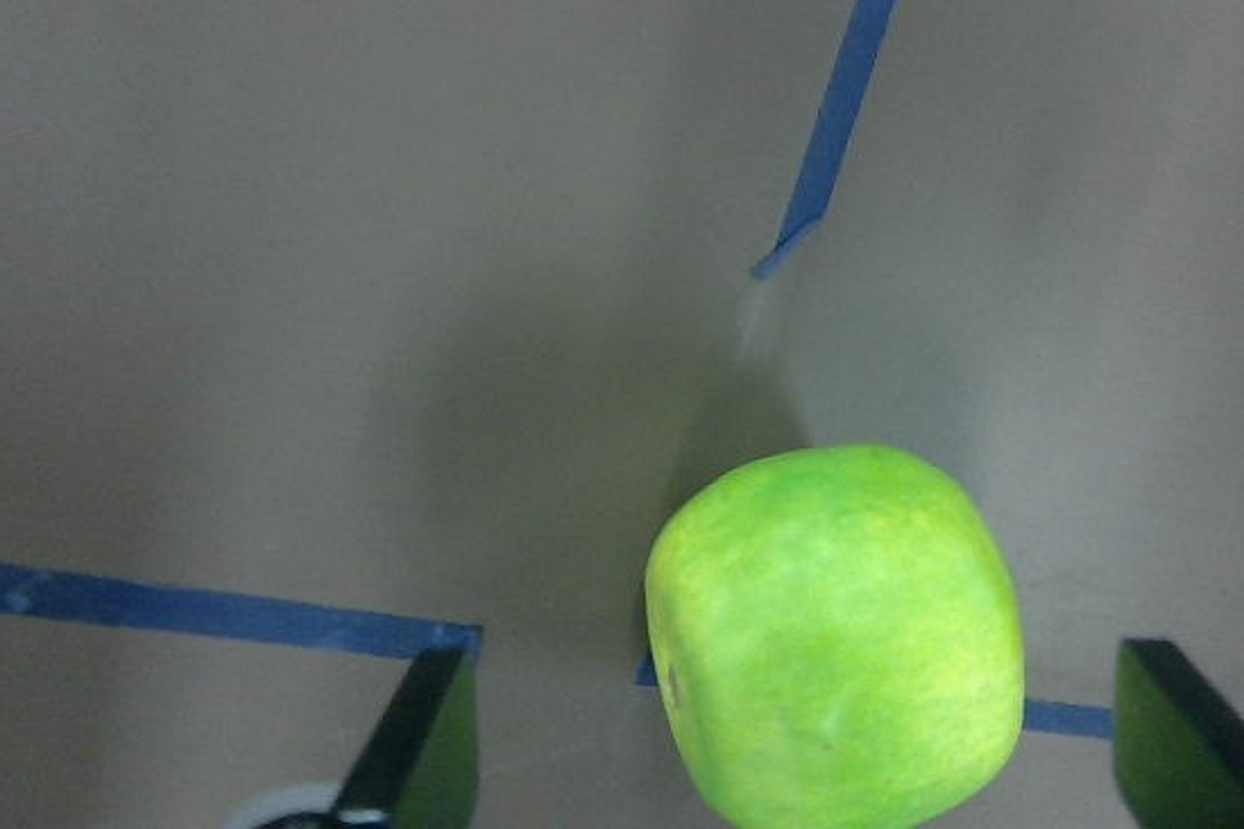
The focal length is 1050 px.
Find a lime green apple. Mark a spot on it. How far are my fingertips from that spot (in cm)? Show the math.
Where the fingertips would meet: pixel (787, 666), depth ≈ 16.0 cm
Lime green apple: pixel (832, 601), depth ≈ 19.9 cm
Ahead = object depth − fingertip depth = 19.9 − 16.0 = 3.9 cm
Right of the fingertips ≈ 1.1 cm
Down from the fingertips ≈ 0.2 cm
Distance = √(ahead² + right² + down²) = √(3.9² + 1.1² + 0.2²) = 4.1 cm
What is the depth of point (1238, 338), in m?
0.31
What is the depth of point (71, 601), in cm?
20.9
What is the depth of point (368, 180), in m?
0.21
